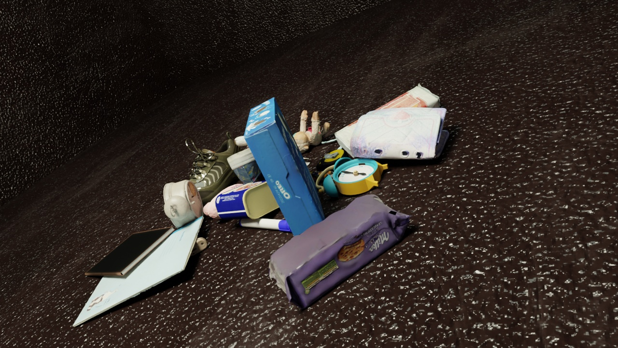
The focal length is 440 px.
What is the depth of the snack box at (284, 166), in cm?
76.2
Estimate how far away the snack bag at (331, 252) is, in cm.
63.2
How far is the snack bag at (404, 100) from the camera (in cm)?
95.0
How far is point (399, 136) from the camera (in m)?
0.781
